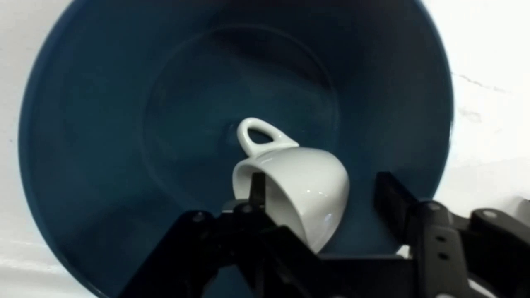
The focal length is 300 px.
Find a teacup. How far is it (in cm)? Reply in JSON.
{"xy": [319, 178], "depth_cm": 15.5}
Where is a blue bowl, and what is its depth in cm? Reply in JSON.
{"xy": [186, 83], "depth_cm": 16.3}
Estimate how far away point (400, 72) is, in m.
0.144
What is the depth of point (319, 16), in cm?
14.2
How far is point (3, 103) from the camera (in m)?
0.149
